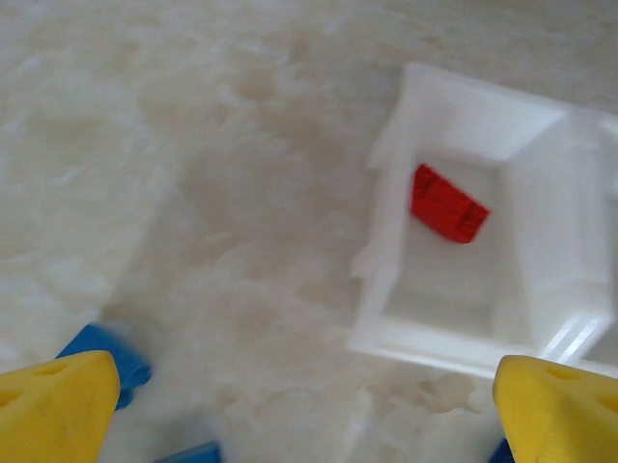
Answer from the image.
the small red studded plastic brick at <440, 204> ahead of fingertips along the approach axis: 19.0 centimetres
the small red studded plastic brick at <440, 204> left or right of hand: right
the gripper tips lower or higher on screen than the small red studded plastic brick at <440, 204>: lower
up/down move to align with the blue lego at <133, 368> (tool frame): down 8.6 centimetres
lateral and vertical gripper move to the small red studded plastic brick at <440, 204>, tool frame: right 9.9 centimetres and down 3.0 centimetres
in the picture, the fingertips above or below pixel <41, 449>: above
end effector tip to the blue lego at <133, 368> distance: 15.4 centimetres
